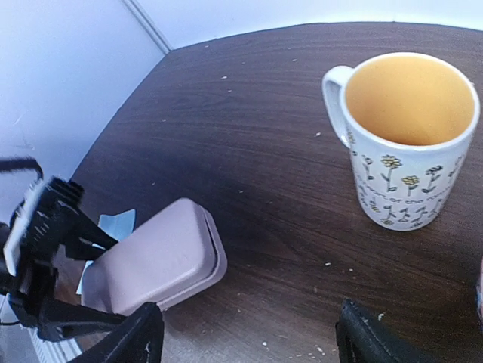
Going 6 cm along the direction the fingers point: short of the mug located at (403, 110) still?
Yes
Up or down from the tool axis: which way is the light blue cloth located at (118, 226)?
down
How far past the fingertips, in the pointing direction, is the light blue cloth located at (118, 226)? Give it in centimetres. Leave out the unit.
24.2
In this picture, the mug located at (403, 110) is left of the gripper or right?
right
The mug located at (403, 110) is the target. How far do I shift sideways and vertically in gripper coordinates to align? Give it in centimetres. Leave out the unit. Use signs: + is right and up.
[12.0, 6.9]
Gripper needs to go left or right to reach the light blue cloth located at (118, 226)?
left
